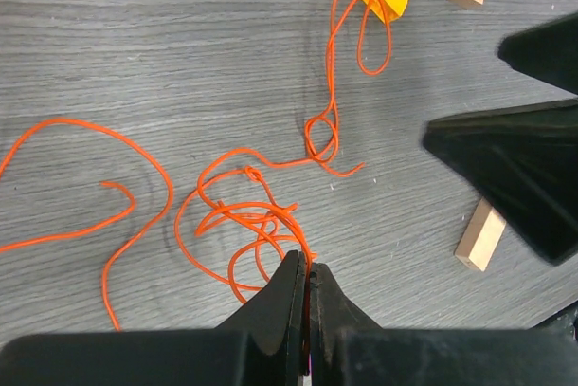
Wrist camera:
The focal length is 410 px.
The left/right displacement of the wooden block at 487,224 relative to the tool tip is 13.9 centimetres to the right.
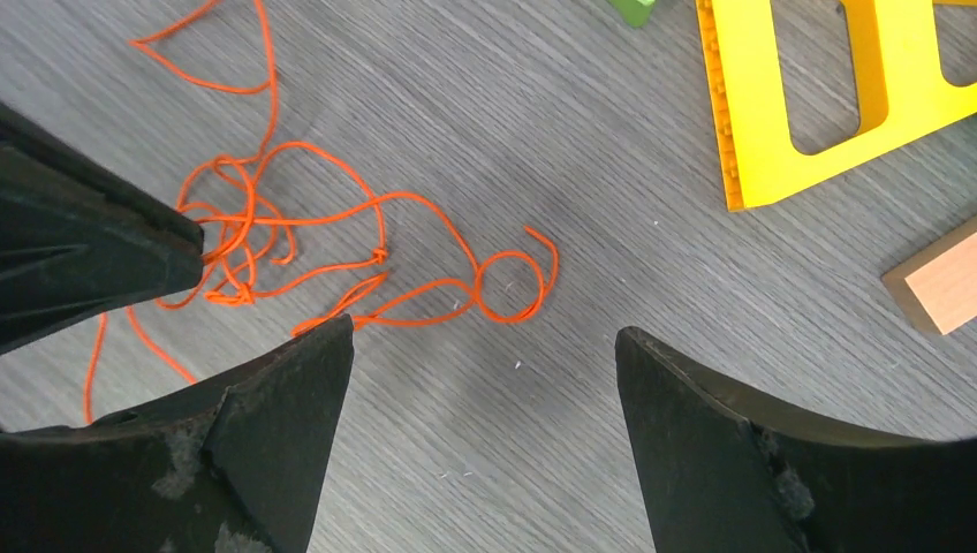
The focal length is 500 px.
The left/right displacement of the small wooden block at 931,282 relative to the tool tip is 16.1 centimetres to the right.
